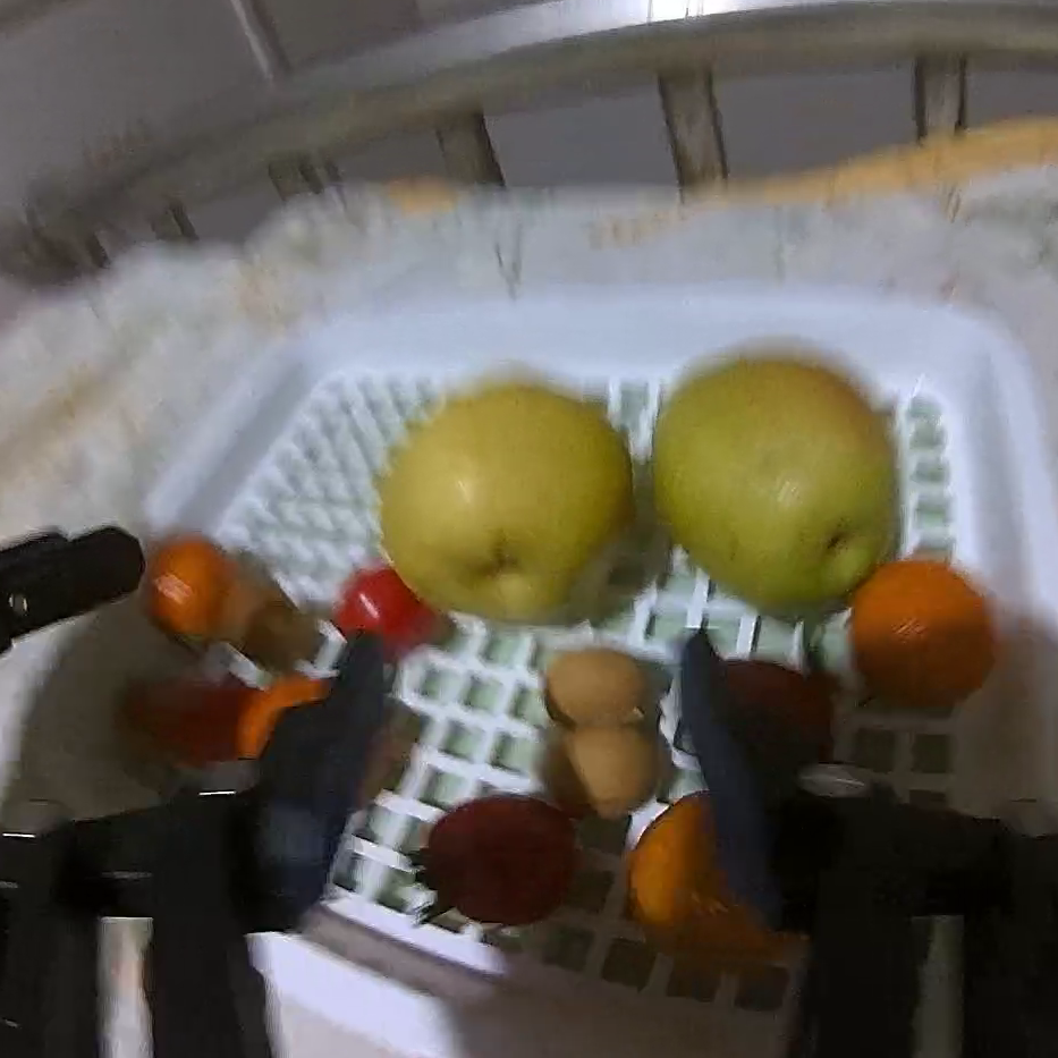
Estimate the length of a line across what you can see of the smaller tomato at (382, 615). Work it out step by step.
Actual span ≈ 2.8 cm
Endpoints: (348, 581), (415, 648)
Span in pixels = sqrt((415 - 348)^2 + (648 - 581)^2) = 95 px
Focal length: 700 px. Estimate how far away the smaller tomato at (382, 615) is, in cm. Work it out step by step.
Depth = focal length * actual span / span in pixels = 700 * 2.8 / 95 = 20.6 cm
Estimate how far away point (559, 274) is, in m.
0.317
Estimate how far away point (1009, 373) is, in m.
0.186
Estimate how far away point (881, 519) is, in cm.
14.7
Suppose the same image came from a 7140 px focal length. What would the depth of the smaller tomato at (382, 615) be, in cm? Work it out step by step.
Depth = focal length * actual span / span in pixels = 7140 * 2.8 / 95 = 210.4 cm
